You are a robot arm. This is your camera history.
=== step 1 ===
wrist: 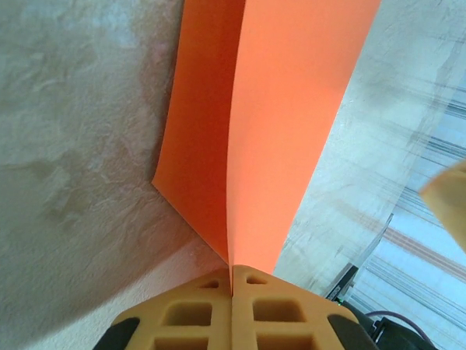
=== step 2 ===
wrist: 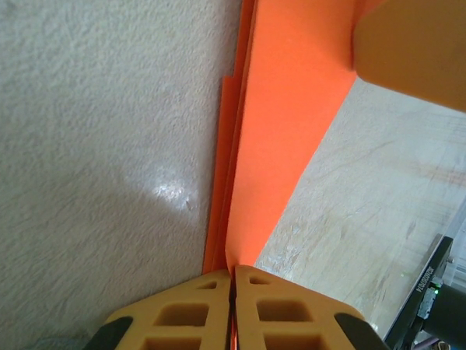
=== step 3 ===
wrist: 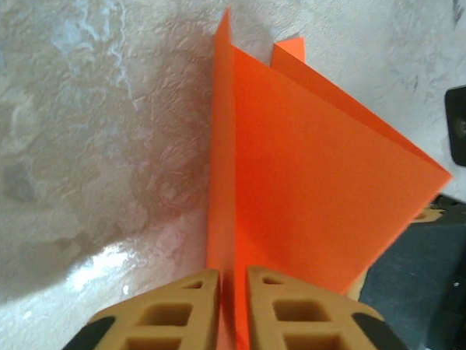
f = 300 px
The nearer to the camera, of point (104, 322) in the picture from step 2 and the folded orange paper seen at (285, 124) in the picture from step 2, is point (104, 322) in the picture from step 2.
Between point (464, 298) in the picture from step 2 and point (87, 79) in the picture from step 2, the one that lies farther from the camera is point (464, 298) in the picture from step 2.
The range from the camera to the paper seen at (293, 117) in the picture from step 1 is 4.6 inches.
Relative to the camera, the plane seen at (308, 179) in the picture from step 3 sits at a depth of 4.1 inches.
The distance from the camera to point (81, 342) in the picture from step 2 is 2.5 inches.
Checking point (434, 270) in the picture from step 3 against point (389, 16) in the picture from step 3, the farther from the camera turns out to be point (389, 16) in the picture from step 3.
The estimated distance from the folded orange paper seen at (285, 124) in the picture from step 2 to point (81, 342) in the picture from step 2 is 2.9 inches.
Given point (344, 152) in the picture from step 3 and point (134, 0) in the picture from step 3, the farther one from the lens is point (344, 152) in the picture from step 3.
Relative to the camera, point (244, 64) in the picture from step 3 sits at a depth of 4.2 inches.
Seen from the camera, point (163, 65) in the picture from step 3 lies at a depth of 3.6 inches.
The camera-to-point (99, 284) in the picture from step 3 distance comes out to 3.9 inches.
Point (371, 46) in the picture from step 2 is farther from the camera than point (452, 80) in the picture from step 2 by 0.9 inches.
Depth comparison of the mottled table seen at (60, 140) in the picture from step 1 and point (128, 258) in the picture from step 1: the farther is point (128, 258) in the picture from step 1.
